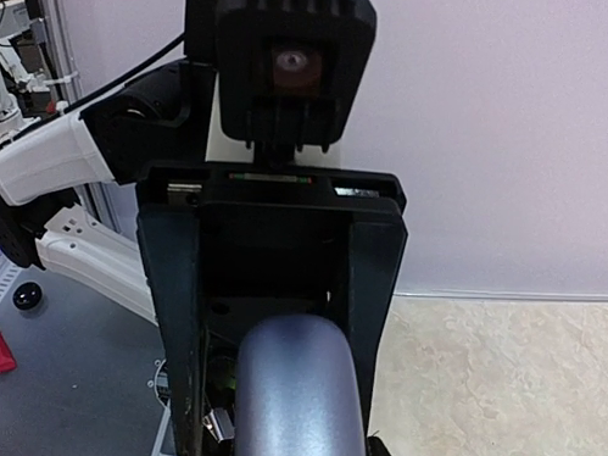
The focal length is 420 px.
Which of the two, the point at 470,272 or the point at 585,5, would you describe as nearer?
the point at 585,5

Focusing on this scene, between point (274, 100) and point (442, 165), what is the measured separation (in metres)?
0.429

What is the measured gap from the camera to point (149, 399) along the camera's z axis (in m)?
0.428

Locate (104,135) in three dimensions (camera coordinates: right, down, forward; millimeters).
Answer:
(-121, -57, 229)

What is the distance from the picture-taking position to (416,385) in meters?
0.449

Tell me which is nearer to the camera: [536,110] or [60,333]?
[536,110]

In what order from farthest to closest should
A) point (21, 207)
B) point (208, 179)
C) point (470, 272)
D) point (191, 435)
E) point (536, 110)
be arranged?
point (470, 272) → point (536, 110) → point (21, 207) → point (208, 179) → point (191, 435)

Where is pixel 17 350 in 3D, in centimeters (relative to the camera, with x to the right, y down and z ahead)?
(-39.5, 16.6, 46.2)

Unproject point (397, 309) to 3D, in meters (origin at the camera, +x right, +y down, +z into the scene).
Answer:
(0.126, 0.108, 0.541)

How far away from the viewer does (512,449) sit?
0.377 metres

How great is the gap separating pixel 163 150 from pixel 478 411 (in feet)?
1.398

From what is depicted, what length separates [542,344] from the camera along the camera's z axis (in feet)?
1.593

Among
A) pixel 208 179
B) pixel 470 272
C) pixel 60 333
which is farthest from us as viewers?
pixel 470 272

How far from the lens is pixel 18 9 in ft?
1.754

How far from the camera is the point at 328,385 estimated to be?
0.248 ft

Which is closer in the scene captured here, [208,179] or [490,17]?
[208,179]

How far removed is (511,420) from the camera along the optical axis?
1.331 feet

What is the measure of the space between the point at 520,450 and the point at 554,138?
14.64 inches

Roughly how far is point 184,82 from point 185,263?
0.401 ft

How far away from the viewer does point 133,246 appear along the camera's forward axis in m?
0.372

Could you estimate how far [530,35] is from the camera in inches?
14.84

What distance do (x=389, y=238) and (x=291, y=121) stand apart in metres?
0.050

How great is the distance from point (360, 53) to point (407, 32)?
0.364 m
